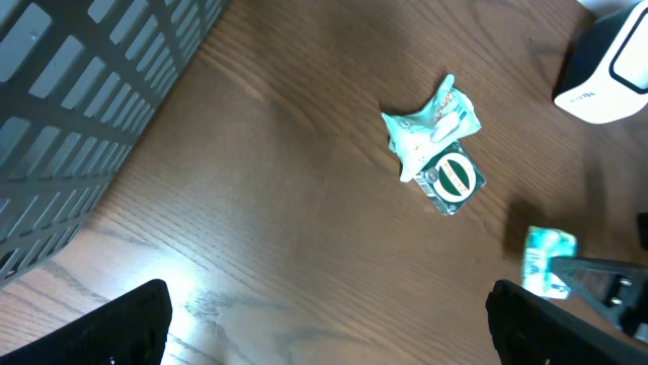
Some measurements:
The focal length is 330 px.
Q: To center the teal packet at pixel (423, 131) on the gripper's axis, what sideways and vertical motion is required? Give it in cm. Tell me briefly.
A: Go 10.3 cm right and 3.2 cm down.
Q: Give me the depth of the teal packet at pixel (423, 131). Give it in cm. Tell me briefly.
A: The teal packet at pixel (423, 131) sits about 35.1 cm away.
